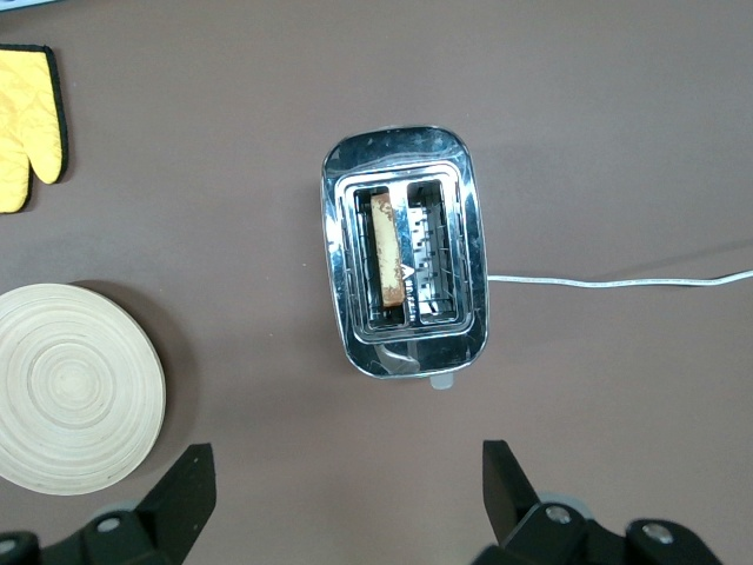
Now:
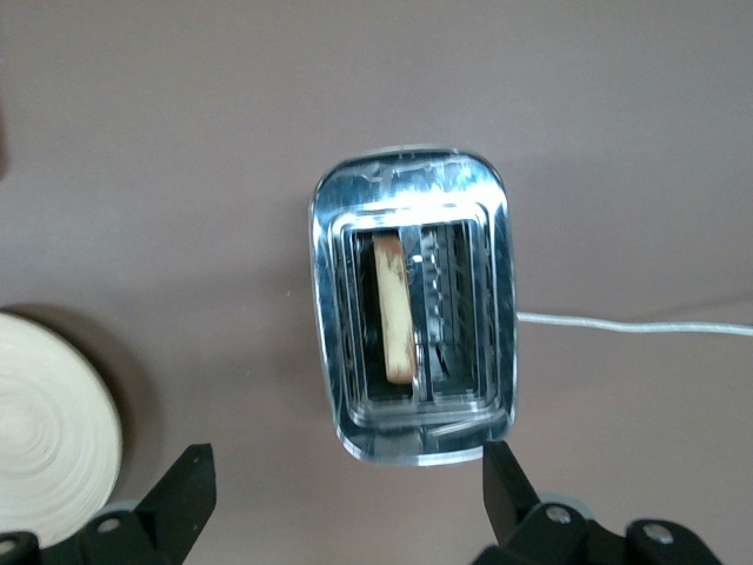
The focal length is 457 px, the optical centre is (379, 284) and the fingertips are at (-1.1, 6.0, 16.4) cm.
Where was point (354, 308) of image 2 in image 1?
[357, 253]
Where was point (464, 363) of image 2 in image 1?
[448, 304]
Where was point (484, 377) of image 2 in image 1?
[461, 303]
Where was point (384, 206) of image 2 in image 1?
[377, 169]
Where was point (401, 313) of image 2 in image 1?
[390, 243]
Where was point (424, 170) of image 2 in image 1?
[406, 141]
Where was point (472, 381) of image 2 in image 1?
[453, 312]
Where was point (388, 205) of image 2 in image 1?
[380, 168]
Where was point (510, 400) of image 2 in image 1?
[482, 319]
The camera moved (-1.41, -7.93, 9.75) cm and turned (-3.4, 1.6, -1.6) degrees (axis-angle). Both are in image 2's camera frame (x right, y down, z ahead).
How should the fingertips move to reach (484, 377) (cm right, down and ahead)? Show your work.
Same point in image 1: (461, 303)
Lens distortion: small
With the camera's turn undone = (461, 303) rotated by (3.4, -1.6, 1.6) degrees = (448, 278)
Shift in y = 278 - 377 = -99 px
Pixels from centre = 278 - 284 = -6 px
Depth = (focal length · move down - pixels from centre · move ahead) / shift = (457 · (-7.93) - (-6) · 9.75) / (-99) = (-3624.01 - (-58.5)) / (-99) = -3565.51 / (-99) = 36.0 cm
Right of the camera = (x - centre x) · depth / focal length = (484 - 379) · 36.0 / 457 = 8.3 cm
Down from the camera = (y - centre y) · depth / focal length = (377 - 284) · 36.0 / 457 = 7.3 cm
From the fingertips = (right, down, depth) - fingertips = (8.3, 7.3, 36.0) - (-1.1, 6.0, 16.4) = (9.4, 1.3, 19.6) cm
If I closed now, would that point be between the fingertips? no
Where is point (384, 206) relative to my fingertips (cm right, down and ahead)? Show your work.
Same point in image 1: (377, 169)
Lens distortion: small
With the camera's turn undone = (377, 169) rotated by (3.4, -1.6, 1.6) degrees = (368, 139)
Shift in y = 139 - 206 = -67 px
Pixels from centre = 139 - 284 = -145 px
Depth = (focal length · move down - pixels from centre · move ahead) / shift = (457 · (-7.93) - (-145) · 9.75) / (-67) = (-3624.01 - (-1413.75)) / (-67) = -2210.26 / (-67) = 33.0 cm
Right of the camera = (x - centre x) · depth / focal length = (384 - 379) · 33.0 / 457 = 0.4 cm
Down from the camera = (y - centre y) · depth / focal length = (206 - 284) · 33.0 / 457 = -5.6 cm
From the fingertips = (right, down, depth) - fingertips = (0.4, -5.6, 33.0) - (-1.1, 6.0, 16.4) = (1.5, -11.6, 16.6) cm
If I closed now, would that point be between the fingertips? no
